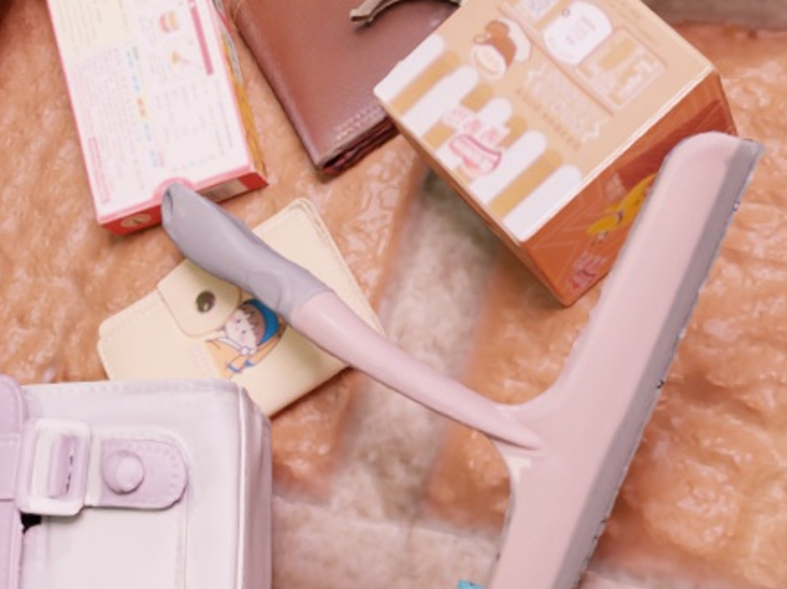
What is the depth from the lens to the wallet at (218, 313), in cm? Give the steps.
Opposite edges: (107, 379), (339, 250)
Physical size parallel to the image plane ≈ 11.4 cm
Size in pixels = sqrt((339 - 107)^2 + (379 - 250)^2) = 265 px
Focal length ≈ 1650 px
Depth = focal length * physical size / size in pixels = 1650 * 11.4 / 265 = 71.0 cm
